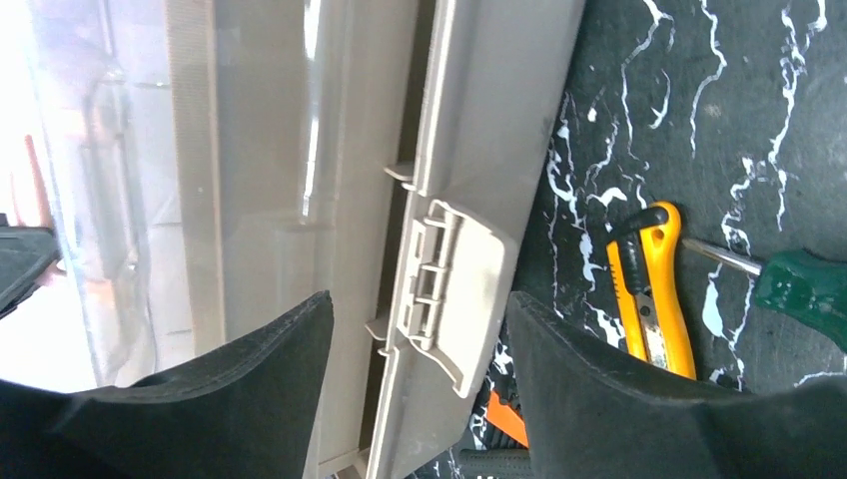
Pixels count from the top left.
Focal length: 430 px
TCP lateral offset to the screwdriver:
14.8 cm right
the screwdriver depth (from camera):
15.9 cm
